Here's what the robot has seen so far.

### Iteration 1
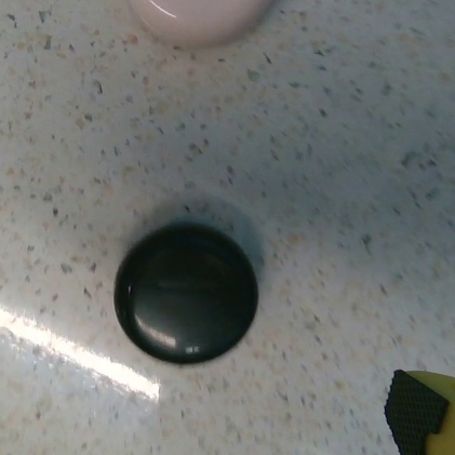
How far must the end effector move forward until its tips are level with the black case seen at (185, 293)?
~4.6 cm

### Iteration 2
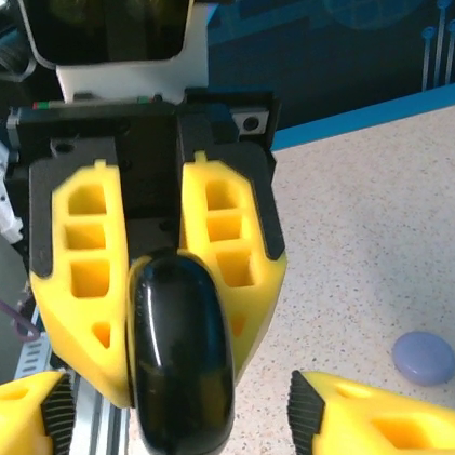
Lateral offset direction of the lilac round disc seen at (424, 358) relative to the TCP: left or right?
right
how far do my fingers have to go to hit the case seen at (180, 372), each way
0.0 cm to the left, then 1.5 cm up, then 0.9 cm back
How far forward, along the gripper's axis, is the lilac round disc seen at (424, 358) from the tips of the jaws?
~21.4 cm

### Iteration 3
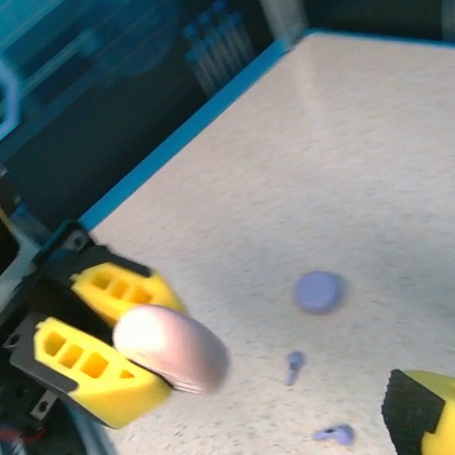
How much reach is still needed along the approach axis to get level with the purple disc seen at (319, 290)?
~31.2 cm
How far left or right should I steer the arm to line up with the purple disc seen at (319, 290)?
15.2 cm to the right

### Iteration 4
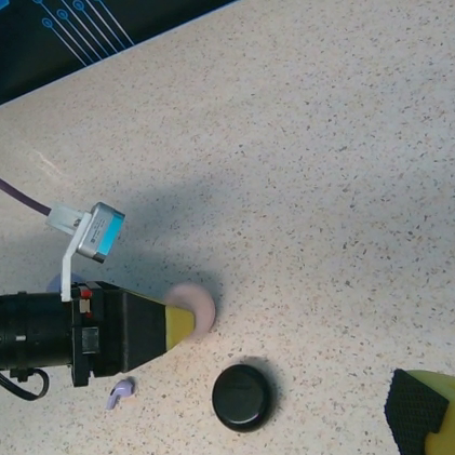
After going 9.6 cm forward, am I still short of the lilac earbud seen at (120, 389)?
yes
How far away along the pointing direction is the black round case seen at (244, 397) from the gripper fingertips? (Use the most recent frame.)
~15.9 cm
